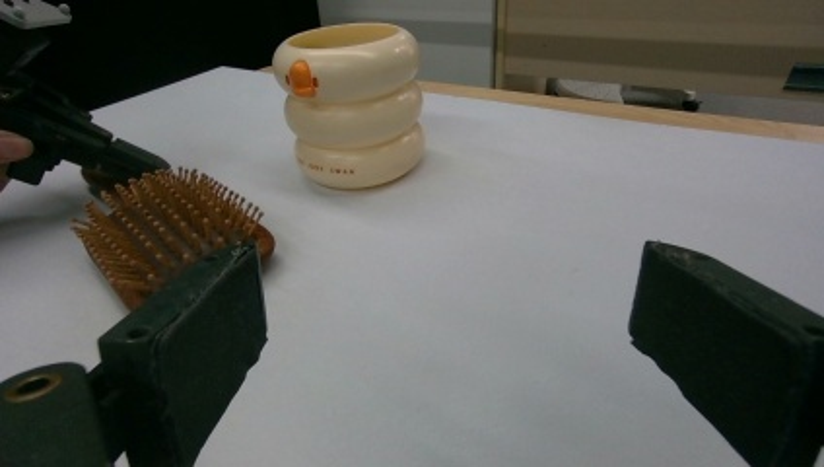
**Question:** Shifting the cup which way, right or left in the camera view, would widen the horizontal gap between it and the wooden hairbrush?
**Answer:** Right

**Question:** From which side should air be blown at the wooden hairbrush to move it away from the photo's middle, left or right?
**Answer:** Right

